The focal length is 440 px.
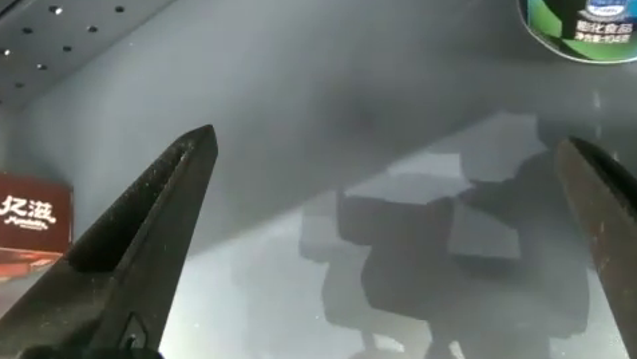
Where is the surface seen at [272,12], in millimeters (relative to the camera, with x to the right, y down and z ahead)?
(-25, -93, 246)

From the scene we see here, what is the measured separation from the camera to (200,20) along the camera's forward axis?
0.272 metres

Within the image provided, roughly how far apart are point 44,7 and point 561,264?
30.8 centimetres

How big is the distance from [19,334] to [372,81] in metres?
0.168

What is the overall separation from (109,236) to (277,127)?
143 millimetres

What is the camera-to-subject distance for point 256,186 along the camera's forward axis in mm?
222

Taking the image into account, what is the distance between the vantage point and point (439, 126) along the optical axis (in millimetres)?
185

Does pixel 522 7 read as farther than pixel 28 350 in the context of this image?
Yes

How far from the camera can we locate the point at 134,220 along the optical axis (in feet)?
0.303

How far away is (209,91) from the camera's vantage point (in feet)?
0.831

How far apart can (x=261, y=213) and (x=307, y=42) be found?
9.2 centimetres

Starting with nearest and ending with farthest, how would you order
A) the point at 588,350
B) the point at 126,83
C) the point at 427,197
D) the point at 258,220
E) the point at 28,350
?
the point at 28,350 → the point at 588,350 → the point at 427,197 → the point at 258,220 → the point at 126,83

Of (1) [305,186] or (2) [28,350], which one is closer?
(2) [28,350]

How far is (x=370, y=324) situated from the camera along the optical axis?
0.178 metres

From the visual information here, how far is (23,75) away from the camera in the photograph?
0.314 m

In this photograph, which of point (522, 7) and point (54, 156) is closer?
point (522, 7)

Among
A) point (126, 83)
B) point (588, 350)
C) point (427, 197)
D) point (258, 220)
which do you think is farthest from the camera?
point (126, 83)

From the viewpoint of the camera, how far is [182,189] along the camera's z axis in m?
0.104

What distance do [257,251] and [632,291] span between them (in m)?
0.157

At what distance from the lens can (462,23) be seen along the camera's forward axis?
0.628 ft

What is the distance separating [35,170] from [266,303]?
20.7 cm

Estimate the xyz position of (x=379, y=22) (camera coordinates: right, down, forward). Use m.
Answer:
(0.030, -0.077, 0.212)

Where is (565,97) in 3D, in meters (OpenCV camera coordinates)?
(0.097, -0.032, 0.164)
